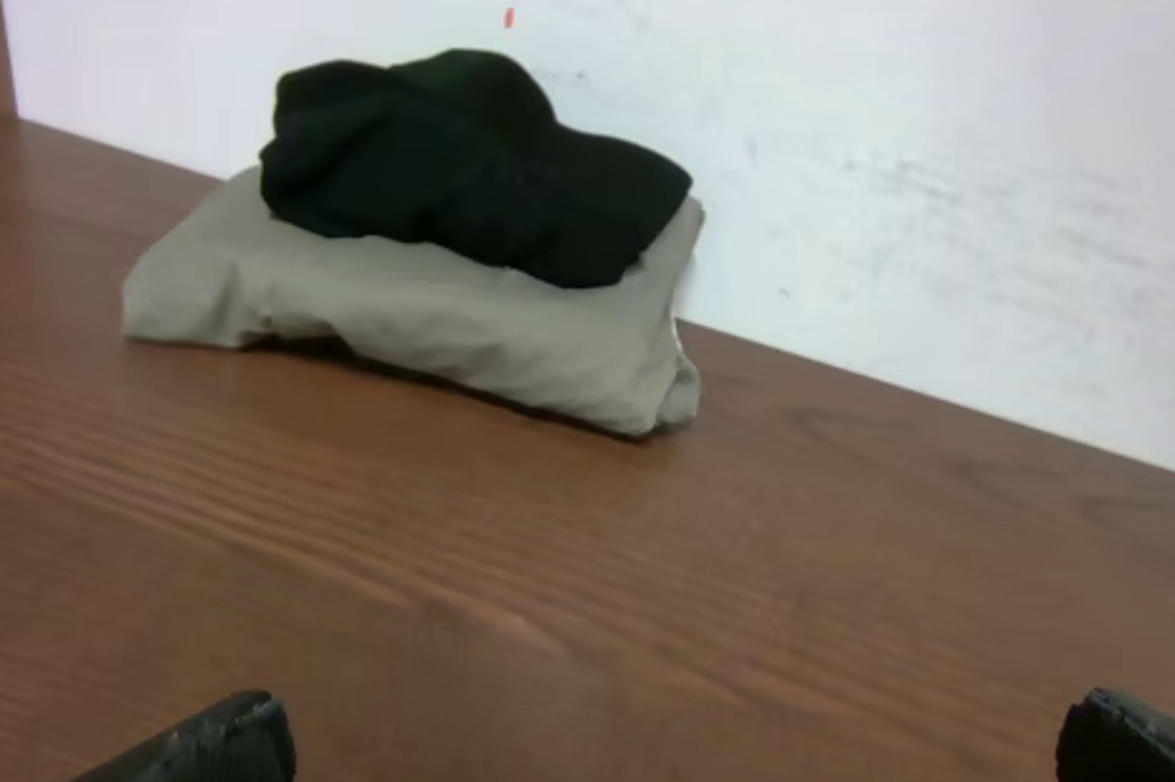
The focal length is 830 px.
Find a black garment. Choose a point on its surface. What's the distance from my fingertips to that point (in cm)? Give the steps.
Where the fingertips would meet: at (674, 736), depth: about 9.5 cm
Black garment: at (419, 153), depth: about 43.1 cm
Ahead = object depth - fingertip depth = 43.1 - 9.5 = 33.6 cm
Right of the fingertips: about -13.8 cm
Down from the fingertips: about -18.8 cm
Total distance = sqrt(ahead^2 + right^2 + down^2) = sqrt(33.6^2 + (-13.8)^2 + (-18.8)^2) = 40.9 cm
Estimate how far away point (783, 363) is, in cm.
60.9
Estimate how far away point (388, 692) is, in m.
0.289
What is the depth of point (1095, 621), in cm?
43.9
